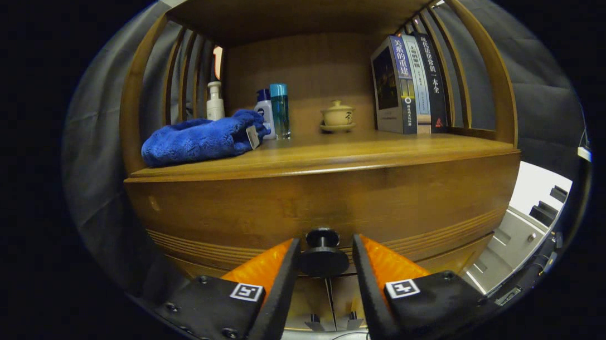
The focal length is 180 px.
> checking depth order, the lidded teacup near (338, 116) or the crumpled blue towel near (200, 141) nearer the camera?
crumpled blue towel
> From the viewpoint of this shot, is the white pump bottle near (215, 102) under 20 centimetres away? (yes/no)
No.
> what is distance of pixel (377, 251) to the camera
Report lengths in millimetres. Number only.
108
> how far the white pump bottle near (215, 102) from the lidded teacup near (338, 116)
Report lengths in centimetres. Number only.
31.0
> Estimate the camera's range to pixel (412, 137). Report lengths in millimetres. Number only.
248
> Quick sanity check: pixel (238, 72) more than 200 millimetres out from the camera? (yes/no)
Yes.
